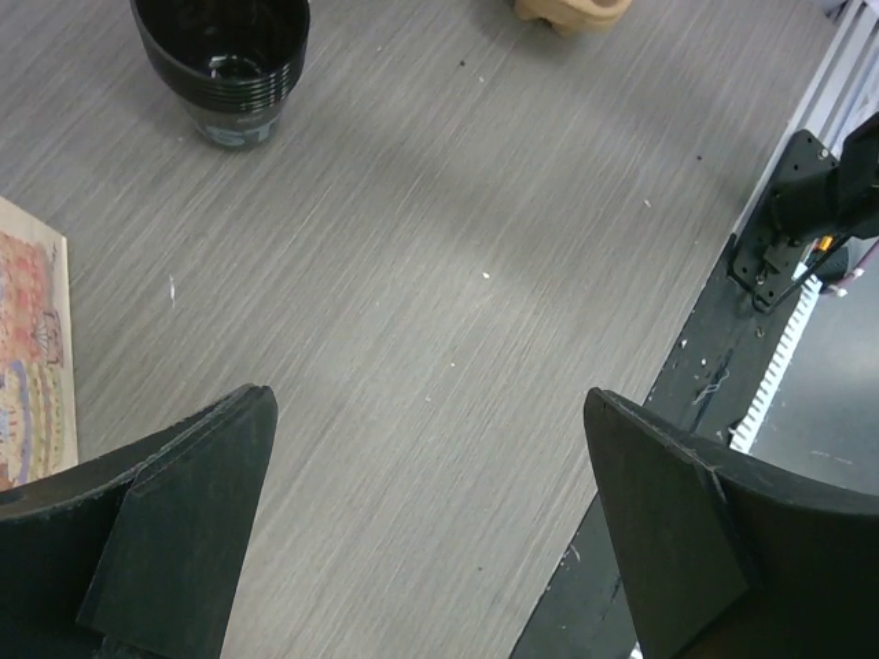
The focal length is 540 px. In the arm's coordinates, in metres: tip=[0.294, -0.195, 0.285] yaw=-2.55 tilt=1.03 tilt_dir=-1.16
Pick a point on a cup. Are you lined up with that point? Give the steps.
Cup: pixel (230, 55)
Going straight down, the gripper lands at: (330, 399)
Error right in the picture ≈ -0.078 m
Error up in the picture ≈ 0.233 m
Picture right, in the arm's axes = (cos(yaw), sin(yaw)) = (cos(-2.55), sin(-2.55)) = (-0.830, -0.558)
Picture up, in the arm's axes = (-sin(yaw), cos(yaw)) = (0.558, -0.830)
Move = error right * picture right + error up * picture up = -0.078 * (-0.830, -0.558) + 0.233 * (0.558, -0.830) = (0.195, -0.150) m
Goal = tip + move = (0.294, -0.195) + (0.195, -0.150) = (0.489, -0.345) m
Length of the move = sqrt(0.195^2 + (-0.150)^2) = 0.246 m
Lined up (within 0.02 m)? 0.246 >= 0.02, so no
